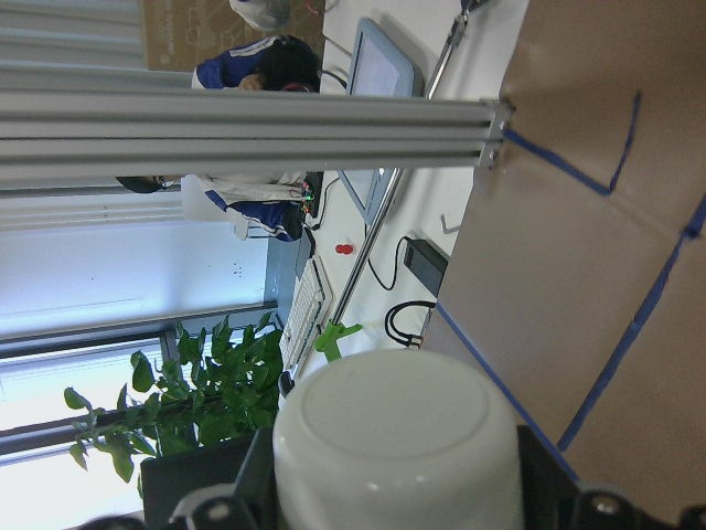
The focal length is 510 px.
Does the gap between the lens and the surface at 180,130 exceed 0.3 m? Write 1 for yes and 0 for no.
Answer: 1
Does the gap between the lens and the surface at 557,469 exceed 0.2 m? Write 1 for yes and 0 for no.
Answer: 0
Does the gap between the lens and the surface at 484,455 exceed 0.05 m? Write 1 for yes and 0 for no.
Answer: 1
